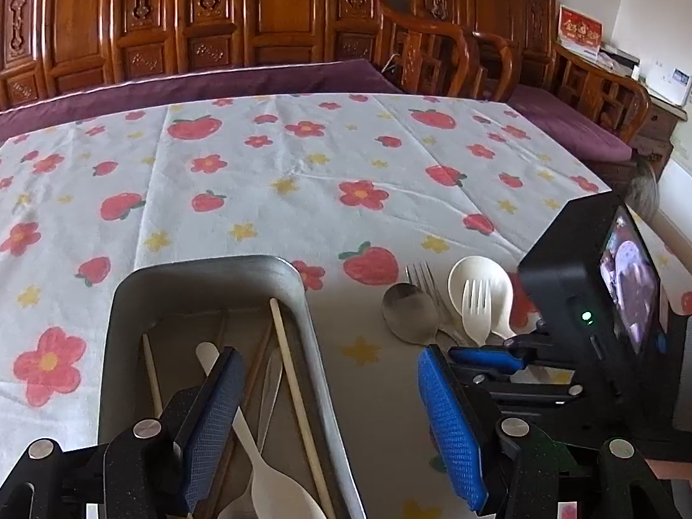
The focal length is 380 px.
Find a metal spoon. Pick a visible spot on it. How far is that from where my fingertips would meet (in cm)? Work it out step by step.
Where the fingertips would meet: pixel (331, 357), depth ≈ 13.1 cm
Metal spoon: pixel (410, 312), depth ≈ 28.5 cm
Forward = object depth − fingertip depth = 28.5 − 13.1 = 15.4 cm
Right of the fingertips ≈ 6.0 cm
Down from the fingertips ≈ 0.7 cm
Straight-line distance = √(forward² + right² + down²) = √(15.4² + 6.0² + 0.7²) = 16.5 cm
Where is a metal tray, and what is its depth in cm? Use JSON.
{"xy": [175, 304], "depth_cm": 26.0}
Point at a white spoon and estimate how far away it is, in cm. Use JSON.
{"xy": [289, 514], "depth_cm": 16.9}
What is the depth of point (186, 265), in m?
0.242
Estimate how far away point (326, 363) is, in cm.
25.7
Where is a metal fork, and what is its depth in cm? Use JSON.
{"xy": [420, 276], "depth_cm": 32.7}
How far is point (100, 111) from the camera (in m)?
0.825
